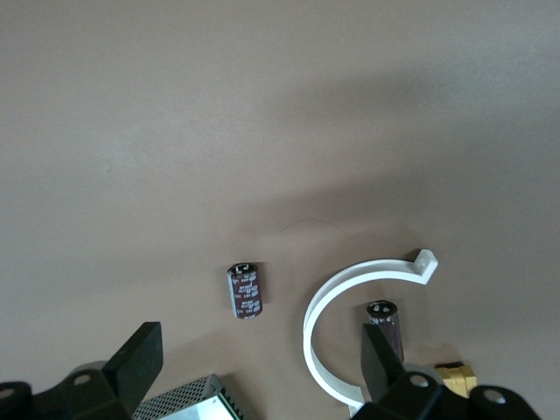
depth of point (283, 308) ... 13.9 in
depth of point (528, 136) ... 11.7 in
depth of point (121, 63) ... 11.5 in
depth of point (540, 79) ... 11.2 in
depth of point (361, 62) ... 11.2 in
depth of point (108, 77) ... 11.6 in
